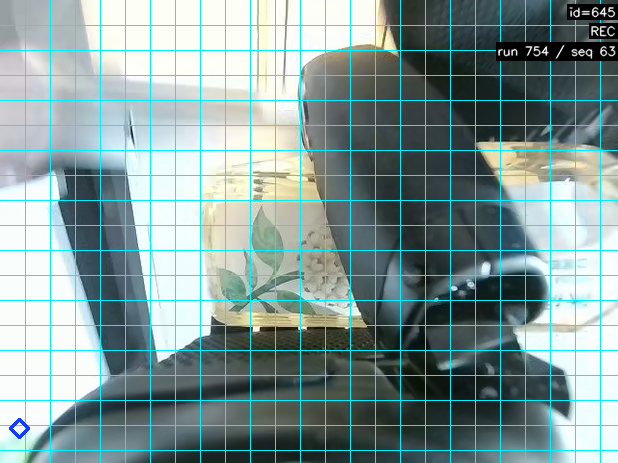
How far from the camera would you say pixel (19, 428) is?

Pixel (19, 428) sits about 387 mm away.

